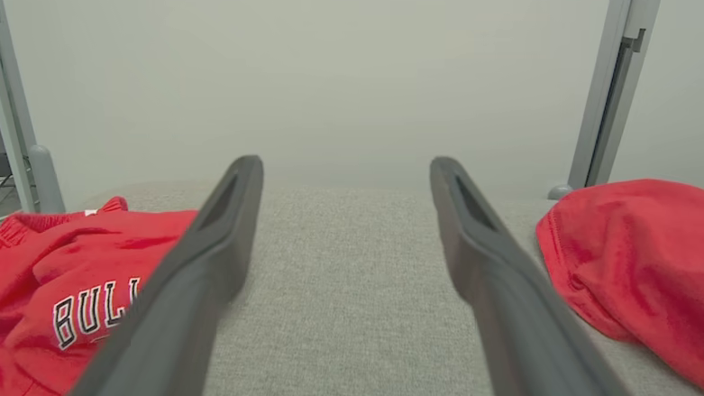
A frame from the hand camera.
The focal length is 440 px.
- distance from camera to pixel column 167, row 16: 26.6 inches
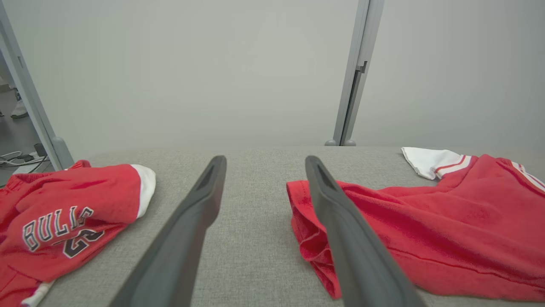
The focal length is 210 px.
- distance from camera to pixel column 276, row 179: 12.4 inches
